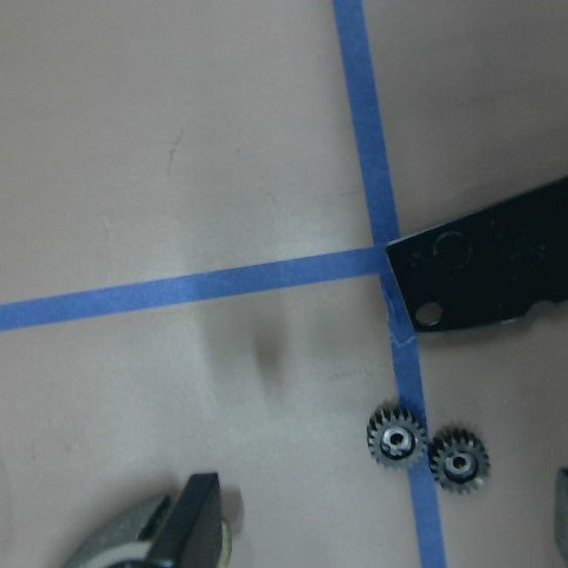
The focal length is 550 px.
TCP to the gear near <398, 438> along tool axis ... 5 cm
